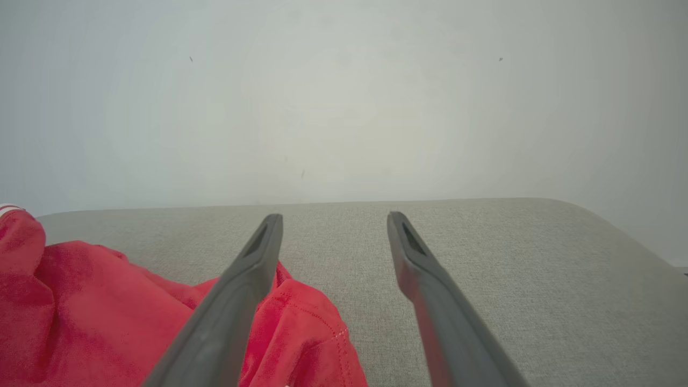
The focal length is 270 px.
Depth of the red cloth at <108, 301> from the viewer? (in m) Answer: approximately 0.223 m
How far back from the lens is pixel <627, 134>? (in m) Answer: approximately 0.494 m
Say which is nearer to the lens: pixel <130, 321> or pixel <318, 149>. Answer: pixel <130, 321>
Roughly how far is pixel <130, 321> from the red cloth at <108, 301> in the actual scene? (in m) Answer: approximately 0.037 m
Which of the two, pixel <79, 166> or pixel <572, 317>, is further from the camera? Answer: pixel <79, 166>
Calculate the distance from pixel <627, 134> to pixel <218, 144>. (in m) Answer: approximately 0.851 m
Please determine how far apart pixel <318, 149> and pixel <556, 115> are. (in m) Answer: approximately 0.478 m
